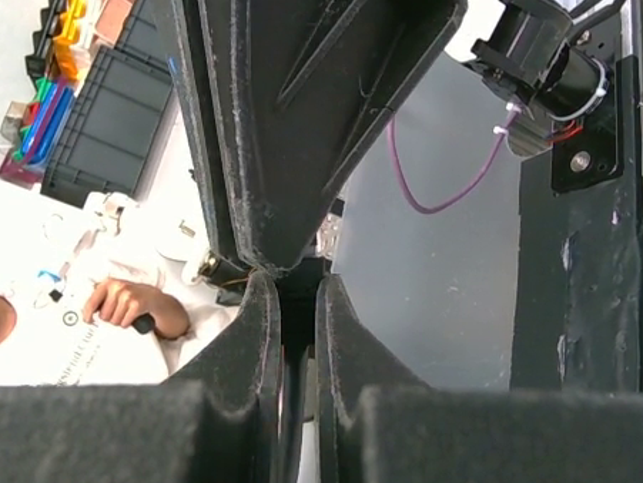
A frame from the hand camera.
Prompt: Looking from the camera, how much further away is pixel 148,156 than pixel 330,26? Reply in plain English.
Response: 2077 millimeters behind.

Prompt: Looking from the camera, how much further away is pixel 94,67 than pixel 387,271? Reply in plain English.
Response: 1419 millimeters behind.

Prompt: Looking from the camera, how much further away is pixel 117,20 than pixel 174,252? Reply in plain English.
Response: 1183 millimeters behind.

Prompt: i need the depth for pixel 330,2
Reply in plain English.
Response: I'd say 127 millimeters.

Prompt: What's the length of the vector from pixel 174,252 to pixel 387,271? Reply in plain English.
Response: Straight line: 535 millimeters.

